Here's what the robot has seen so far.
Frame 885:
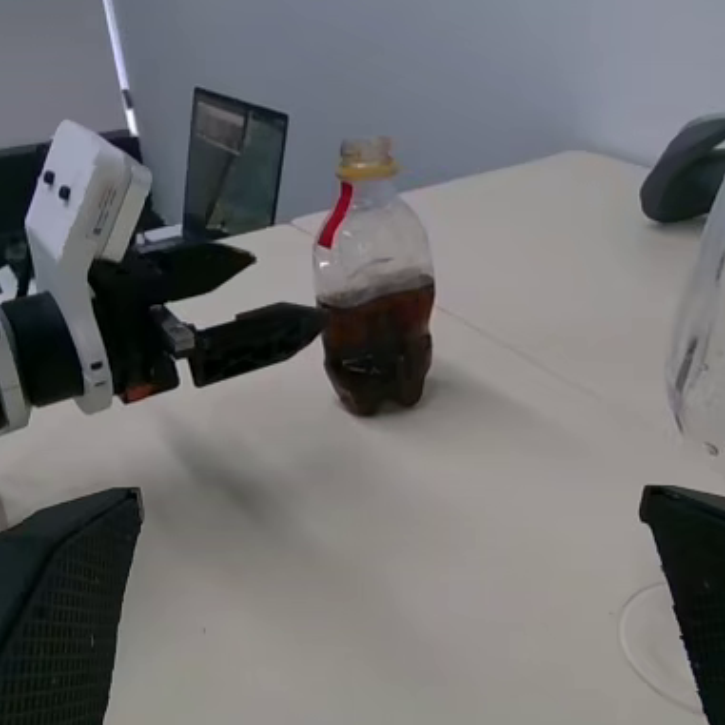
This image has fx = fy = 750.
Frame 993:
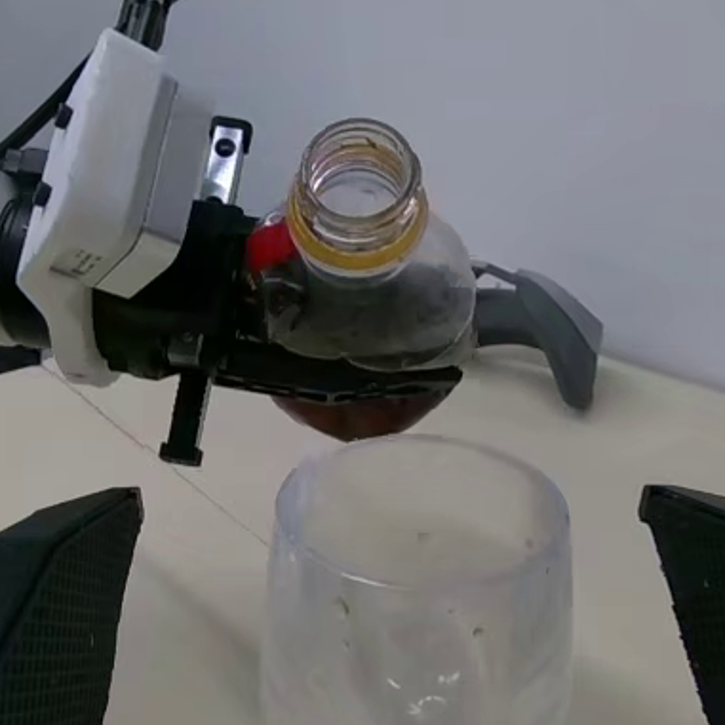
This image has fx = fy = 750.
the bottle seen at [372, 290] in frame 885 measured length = 14 cm.
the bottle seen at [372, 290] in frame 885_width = 6 cm.
